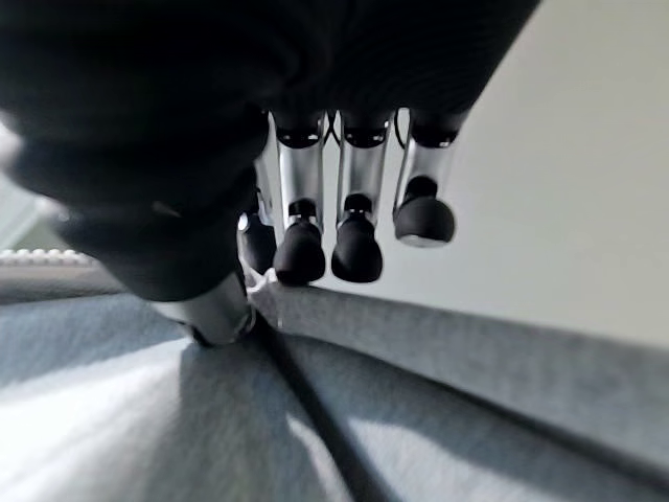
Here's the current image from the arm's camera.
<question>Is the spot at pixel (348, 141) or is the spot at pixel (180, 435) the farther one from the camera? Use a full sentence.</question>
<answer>From the camera's viewpoint, the farther of the spot at pixel (348, 141) and the spot at pixel (180, 435) is the spot at pixel (348, 141).</answer>
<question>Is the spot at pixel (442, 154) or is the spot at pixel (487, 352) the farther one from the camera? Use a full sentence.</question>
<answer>From the camera's viewpoint, the farther of the spot at pixel (442, 154) and the spot at pixel (487, 352) is the spot at pixel (442, 154).</answer>
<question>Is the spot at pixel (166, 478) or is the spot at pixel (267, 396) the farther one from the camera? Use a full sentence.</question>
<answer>From the camera's viewpoint, the farther of the spot at pixel (166, 478) and the spot at pixel (267, 396) is the spot at pixel (267, 396).</answer>
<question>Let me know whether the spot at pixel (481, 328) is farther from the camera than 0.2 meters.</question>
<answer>No.</answer>
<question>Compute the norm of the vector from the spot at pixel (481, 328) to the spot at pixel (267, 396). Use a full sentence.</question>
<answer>The actual distance between the spot at pixel (481, 328) and the spot at pixel (267, 396) is close to 0.063 meters.</answer>
